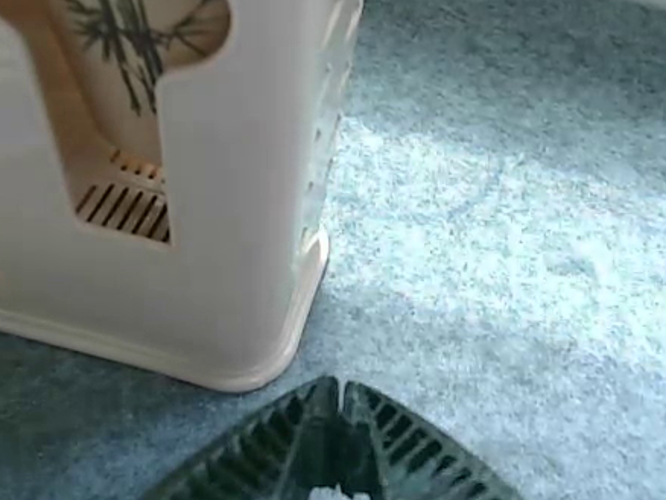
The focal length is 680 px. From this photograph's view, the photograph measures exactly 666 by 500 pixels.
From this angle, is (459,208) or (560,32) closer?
(459,208)

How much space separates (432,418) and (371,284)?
0.162 feet

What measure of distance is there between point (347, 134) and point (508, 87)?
0.085 meters

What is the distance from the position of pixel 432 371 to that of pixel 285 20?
0.415 ft

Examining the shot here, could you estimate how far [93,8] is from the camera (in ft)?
0.377

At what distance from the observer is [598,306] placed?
0.749 feet

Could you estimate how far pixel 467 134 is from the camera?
27.9cm

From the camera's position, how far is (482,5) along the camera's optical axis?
346mm

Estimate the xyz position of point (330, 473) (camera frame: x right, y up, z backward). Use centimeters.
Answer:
(0.0, -3.8, -11.5)

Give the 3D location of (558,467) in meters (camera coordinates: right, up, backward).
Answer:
(0.063, -0.061, -0.188)

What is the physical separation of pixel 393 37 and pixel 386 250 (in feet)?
0.425

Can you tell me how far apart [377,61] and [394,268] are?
0.382 feet

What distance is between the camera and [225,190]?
0.441 feet

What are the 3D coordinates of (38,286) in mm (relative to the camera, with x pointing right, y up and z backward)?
(-74, -9, -178)

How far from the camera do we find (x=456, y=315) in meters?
0.219

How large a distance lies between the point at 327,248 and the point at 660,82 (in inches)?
7.96

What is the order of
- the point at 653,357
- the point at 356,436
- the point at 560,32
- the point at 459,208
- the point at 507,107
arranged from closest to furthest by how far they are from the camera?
the point at 356,436, the point at 653,357, the point at 459,208, the point at 507,107, the point at 560,32

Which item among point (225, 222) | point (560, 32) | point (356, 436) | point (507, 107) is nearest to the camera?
point (356, 436)

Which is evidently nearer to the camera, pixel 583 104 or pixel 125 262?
pixel 125 262

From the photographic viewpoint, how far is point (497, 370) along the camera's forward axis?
20.7 cm

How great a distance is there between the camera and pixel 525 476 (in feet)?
0.608

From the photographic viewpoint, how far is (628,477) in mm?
188

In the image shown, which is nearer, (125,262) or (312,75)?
(312,75)
